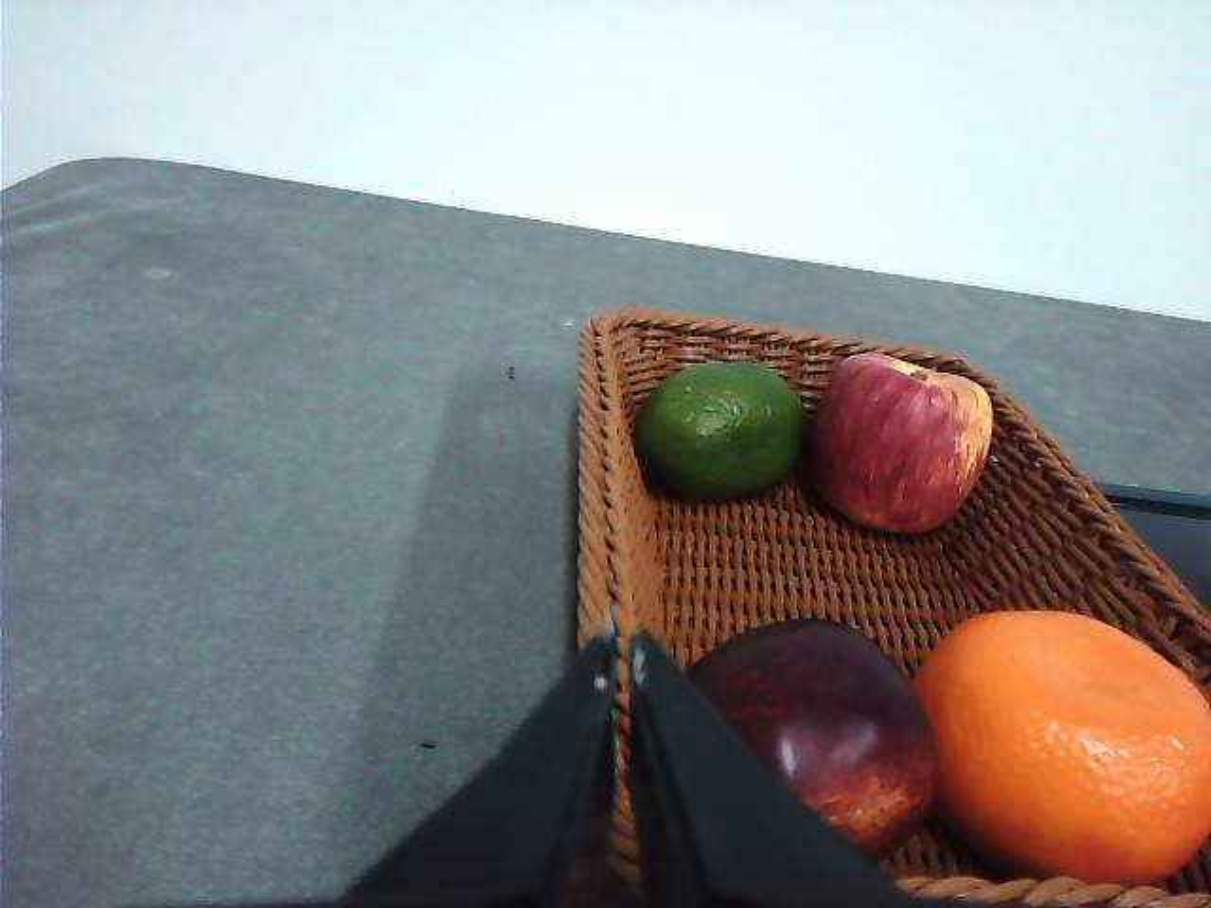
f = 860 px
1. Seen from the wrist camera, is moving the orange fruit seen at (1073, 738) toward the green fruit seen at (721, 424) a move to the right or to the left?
left
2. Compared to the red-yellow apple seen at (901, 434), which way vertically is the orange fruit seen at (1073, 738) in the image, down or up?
down
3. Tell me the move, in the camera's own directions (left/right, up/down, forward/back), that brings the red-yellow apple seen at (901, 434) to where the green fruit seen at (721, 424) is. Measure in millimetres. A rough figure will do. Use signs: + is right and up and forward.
-70, +4, +3
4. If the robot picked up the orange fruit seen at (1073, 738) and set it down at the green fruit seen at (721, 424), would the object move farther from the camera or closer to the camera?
farther
